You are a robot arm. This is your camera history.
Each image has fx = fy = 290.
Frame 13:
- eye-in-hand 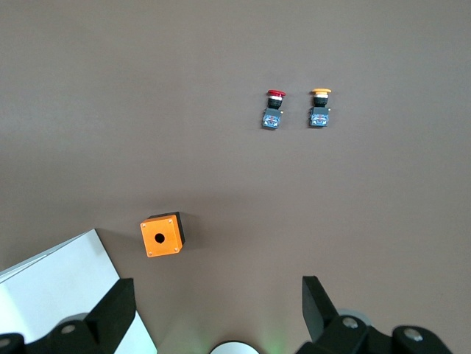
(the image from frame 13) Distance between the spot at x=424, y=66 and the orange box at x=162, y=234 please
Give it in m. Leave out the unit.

0.662

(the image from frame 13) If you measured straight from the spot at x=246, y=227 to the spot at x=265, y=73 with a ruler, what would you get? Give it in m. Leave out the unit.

0.343

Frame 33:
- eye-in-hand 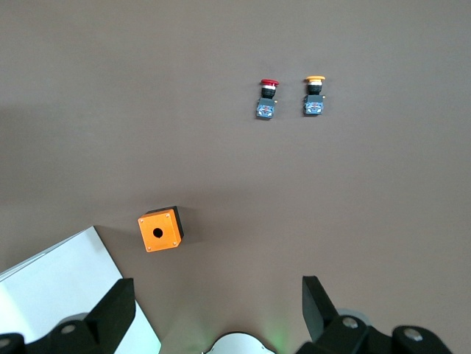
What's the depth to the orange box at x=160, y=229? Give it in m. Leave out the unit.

0.620

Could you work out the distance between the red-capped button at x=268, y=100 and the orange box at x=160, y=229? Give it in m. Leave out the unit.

0.360

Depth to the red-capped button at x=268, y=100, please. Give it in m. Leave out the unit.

0.590

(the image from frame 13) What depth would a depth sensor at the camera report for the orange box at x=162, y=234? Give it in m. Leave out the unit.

0.609

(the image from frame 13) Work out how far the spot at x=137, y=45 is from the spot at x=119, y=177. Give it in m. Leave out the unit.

0.298

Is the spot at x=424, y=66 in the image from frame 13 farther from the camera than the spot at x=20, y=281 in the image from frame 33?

yep

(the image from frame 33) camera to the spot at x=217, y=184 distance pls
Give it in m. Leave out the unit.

0.652

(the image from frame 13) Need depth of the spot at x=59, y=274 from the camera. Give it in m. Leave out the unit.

0.511

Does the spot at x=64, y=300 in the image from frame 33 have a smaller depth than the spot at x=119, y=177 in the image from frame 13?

yep

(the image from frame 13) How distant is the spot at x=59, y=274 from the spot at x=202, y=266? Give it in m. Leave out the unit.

0.296

